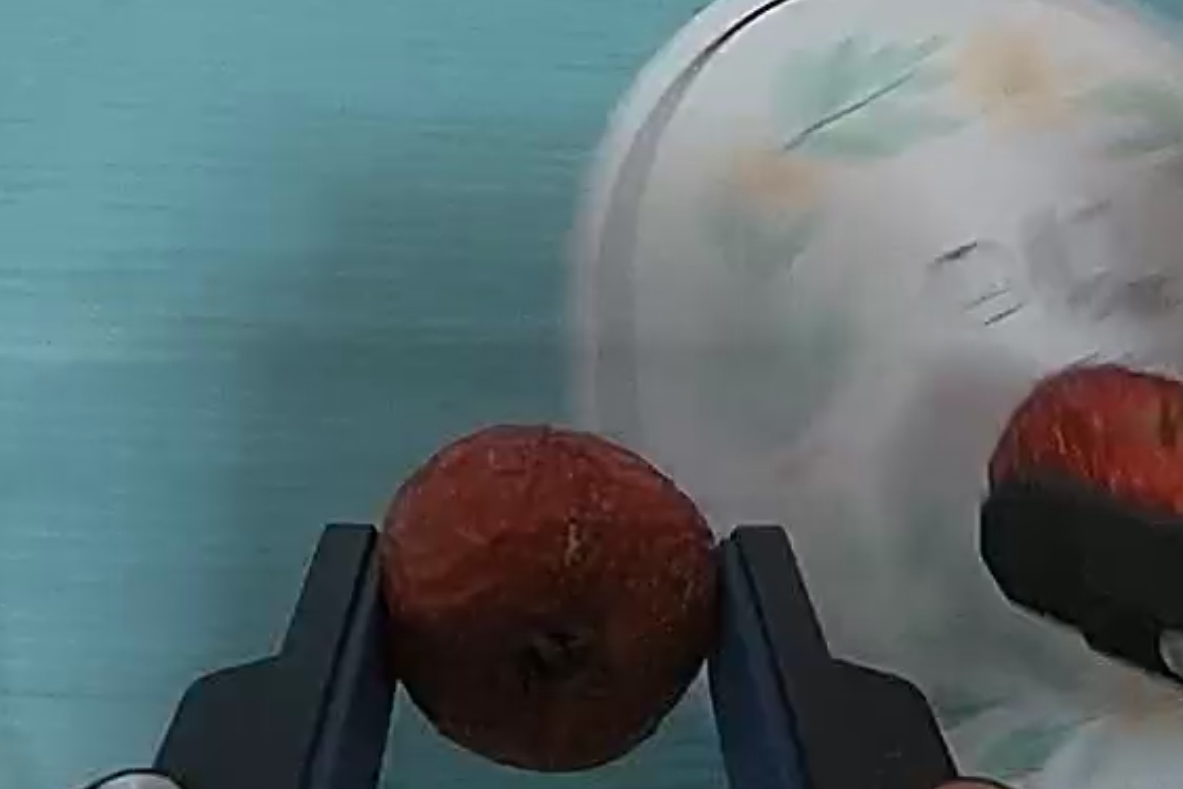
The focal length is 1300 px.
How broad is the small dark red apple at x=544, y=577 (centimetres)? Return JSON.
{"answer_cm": 3.0}
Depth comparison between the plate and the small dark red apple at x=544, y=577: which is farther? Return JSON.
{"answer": "plate"}
